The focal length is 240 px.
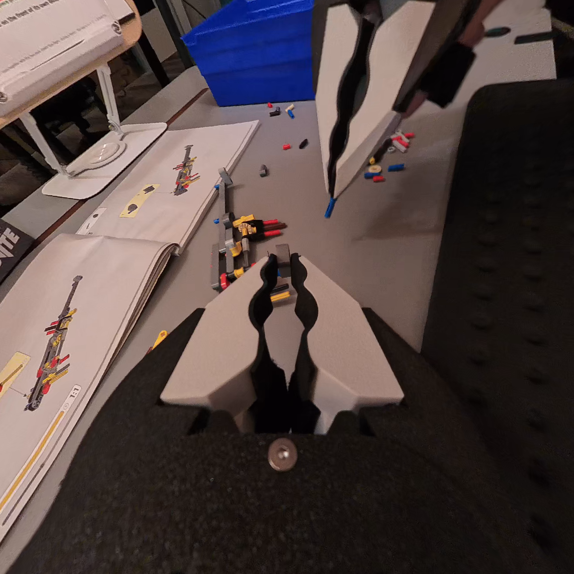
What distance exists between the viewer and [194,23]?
12.124ft

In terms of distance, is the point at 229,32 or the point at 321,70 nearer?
the point at 321,70

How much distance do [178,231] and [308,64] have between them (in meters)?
0.31

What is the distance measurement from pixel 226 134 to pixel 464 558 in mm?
468

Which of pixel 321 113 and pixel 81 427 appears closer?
pixel 321 113

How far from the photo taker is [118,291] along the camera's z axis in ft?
0.79

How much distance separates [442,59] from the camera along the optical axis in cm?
13.3

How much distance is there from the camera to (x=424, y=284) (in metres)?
0.18

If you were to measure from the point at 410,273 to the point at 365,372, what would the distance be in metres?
0.15

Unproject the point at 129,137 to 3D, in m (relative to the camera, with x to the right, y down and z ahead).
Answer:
(-0.312, -0.297, 0.479)

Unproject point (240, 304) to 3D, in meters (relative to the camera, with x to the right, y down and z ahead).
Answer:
(-0.019, 0.007, 0.097)

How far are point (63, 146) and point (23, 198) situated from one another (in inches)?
32.00

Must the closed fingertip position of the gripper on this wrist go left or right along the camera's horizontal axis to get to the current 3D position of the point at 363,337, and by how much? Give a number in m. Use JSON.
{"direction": "right", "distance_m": 0.027}

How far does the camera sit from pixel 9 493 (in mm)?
172

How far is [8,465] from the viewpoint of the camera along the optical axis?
0.18 meters

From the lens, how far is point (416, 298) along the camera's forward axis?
180mm

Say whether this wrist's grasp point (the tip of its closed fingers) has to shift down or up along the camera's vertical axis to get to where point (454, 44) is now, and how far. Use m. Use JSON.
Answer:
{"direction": "up", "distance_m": 0.116}

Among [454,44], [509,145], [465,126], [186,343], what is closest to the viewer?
[186,343]

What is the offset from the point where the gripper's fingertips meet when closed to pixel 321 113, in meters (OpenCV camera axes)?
(0.024, -0.104, 0.012)

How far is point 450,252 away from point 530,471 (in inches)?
5.13

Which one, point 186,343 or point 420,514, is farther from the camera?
point 186,343

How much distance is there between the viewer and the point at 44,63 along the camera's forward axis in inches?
11.67

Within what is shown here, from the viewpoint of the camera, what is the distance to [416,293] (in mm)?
183

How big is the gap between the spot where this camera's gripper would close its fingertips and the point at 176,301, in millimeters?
136

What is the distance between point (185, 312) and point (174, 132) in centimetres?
38.8

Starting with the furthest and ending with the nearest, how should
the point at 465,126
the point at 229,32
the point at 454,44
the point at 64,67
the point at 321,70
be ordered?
the point at 229,32 → the point at 64,67 → the point at 465,126 → the point at 321,70 → the point at 454,44

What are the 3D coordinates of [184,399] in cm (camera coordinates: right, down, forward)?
(-2.7, 3.0, 6.4)
